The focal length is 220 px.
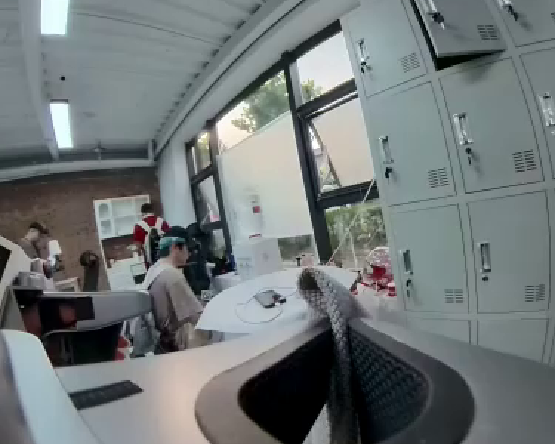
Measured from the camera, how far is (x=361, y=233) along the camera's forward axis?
1839mm

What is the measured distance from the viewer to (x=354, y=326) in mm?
94

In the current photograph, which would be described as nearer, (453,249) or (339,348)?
(339,348)

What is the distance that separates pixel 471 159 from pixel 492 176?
3.64 inches

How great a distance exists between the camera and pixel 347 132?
5.679 feet

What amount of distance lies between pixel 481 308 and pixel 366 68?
3.495 feet

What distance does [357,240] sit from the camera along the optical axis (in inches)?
74.29

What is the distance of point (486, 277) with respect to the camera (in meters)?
0.54

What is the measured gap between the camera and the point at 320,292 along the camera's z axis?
11.3 cm

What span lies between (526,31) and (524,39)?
0.108ft

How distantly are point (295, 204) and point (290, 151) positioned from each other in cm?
54.3

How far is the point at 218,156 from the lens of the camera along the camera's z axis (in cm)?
333.9

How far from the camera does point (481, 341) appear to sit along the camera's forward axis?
1.857 feet

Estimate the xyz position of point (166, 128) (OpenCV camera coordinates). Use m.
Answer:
(-1.983, -1.557, 3.724)

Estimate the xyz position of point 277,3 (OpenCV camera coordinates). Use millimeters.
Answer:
(-137, -1848, 1474)

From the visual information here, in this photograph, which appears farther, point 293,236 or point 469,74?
point 293,236

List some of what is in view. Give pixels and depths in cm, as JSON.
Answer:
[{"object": "grey cloth", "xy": [336, 336], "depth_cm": 9.7}]

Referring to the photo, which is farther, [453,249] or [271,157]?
[271,157]
